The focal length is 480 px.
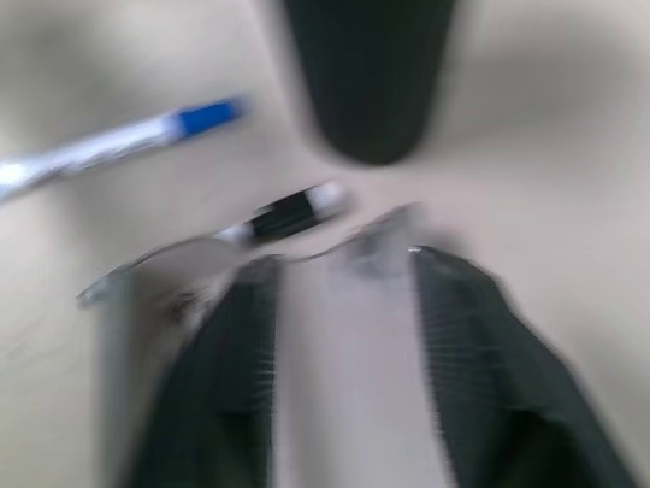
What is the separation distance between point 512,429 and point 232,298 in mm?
45

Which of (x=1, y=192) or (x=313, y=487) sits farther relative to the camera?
(x=1, y=192)

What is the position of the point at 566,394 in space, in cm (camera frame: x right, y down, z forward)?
(3.1, 1.9, 6.2)

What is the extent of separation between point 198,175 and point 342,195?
0.058 metres

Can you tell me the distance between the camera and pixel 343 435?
135 millimetres

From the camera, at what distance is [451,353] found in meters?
0.078

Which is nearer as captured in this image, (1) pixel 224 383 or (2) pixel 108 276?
(1) pixel 224 383

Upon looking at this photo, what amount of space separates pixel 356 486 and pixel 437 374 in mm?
61

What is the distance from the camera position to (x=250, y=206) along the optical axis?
176 mm

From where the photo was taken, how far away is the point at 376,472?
127 millimetres

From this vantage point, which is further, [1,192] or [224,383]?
[1,192]

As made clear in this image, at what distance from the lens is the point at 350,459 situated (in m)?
0.131

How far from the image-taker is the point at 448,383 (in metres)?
0.079

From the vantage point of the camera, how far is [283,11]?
0.130 metres

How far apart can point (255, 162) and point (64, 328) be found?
0.304ft

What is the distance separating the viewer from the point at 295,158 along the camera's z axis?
183 mm

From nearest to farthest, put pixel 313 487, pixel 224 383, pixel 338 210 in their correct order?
pixel 224 383
pixel 313 487
pixel 338 210

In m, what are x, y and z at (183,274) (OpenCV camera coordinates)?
(-0.049, 0.011, 0.164)

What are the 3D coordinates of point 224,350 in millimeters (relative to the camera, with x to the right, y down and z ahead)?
(-14, 15, 67)

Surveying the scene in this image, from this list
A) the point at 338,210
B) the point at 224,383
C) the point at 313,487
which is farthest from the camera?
the point at 338,210

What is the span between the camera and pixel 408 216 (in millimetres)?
166

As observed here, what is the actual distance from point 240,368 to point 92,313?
122 millimetres

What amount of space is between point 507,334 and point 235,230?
4.62 inches
